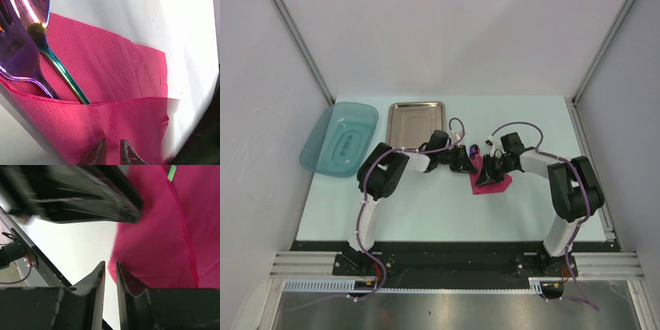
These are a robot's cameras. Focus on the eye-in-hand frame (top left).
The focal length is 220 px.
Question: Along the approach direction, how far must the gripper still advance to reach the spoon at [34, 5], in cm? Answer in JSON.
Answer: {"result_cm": 2.5}

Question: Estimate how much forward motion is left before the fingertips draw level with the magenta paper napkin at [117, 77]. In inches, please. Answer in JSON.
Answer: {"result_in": 2.1}

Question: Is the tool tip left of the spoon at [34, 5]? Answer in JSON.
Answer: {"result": false}

